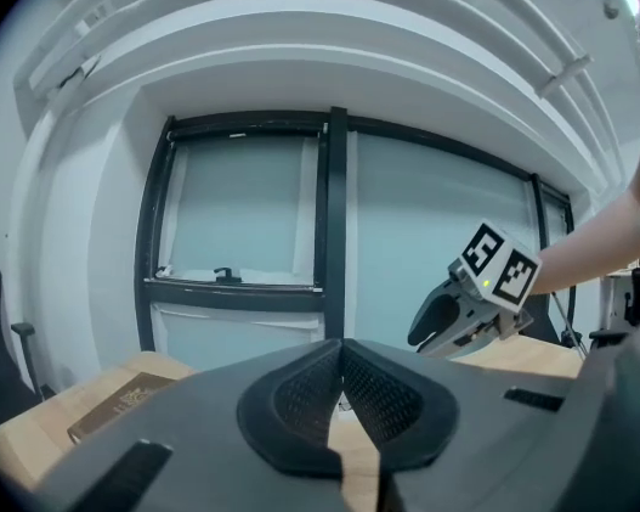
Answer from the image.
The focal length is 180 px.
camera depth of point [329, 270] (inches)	28
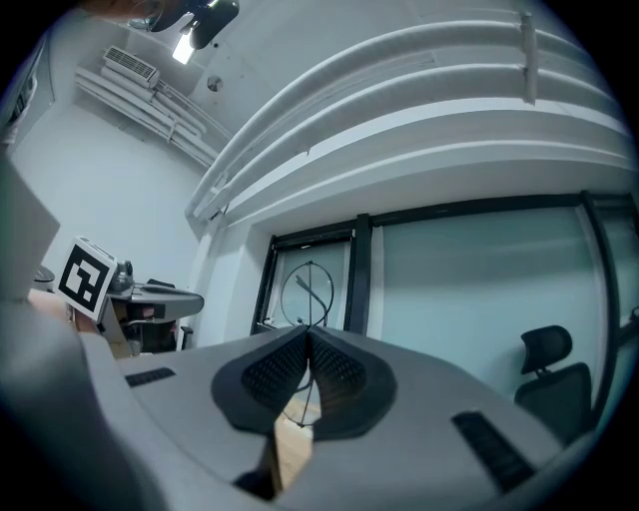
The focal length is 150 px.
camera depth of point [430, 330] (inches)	24
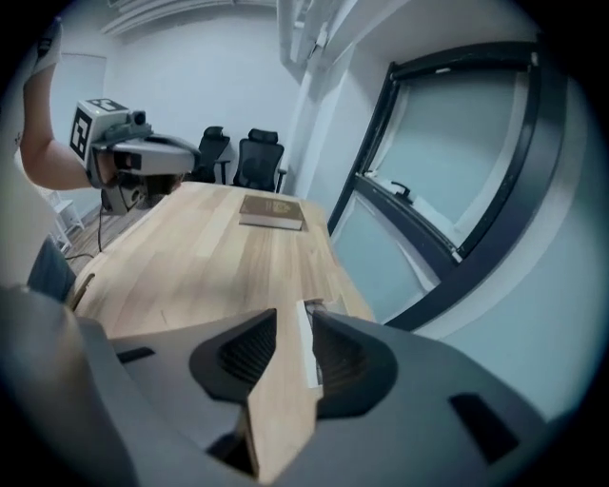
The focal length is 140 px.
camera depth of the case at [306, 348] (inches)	9
